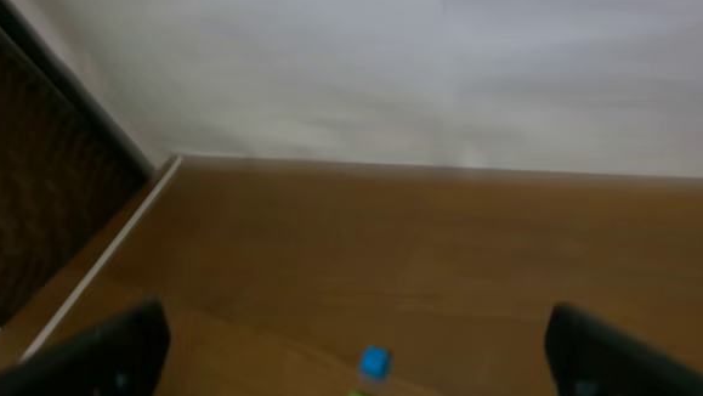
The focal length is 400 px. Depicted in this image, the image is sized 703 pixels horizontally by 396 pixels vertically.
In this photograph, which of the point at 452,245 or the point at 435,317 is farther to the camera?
the point at 452,245

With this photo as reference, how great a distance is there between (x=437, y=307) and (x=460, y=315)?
0.102ft

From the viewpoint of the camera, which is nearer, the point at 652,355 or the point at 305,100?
the point at 652,355

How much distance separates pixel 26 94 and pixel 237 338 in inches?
29.44

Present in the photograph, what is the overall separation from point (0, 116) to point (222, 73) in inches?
19.72

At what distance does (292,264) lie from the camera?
650 mm

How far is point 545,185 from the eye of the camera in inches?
23.47

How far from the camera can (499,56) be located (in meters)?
0.515

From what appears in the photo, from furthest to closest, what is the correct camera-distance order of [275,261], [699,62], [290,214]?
[290,214], [275,261], [699,62]

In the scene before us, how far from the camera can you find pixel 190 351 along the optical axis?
59.4 centimetres

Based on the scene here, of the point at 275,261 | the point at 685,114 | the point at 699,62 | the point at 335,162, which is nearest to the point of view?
the point at 699,62

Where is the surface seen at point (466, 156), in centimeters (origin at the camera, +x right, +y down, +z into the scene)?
(19.1, -6.9, 65.6)

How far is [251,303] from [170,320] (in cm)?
14.6

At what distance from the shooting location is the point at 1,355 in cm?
71.8

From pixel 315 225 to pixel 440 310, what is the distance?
0.268 meters

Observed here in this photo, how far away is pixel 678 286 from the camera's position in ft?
1.460

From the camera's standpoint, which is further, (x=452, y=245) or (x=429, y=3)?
(x=452, y=245)

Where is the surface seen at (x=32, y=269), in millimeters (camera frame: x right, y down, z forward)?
(-708, 158, 878)

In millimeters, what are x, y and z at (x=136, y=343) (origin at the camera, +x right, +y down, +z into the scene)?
(-47, 31, 86)

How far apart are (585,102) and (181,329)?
0.673 metres

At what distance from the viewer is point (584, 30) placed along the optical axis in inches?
17.99

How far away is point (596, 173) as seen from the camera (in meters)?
0.582

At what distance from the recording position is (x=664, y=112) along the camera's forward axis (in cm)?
48.8
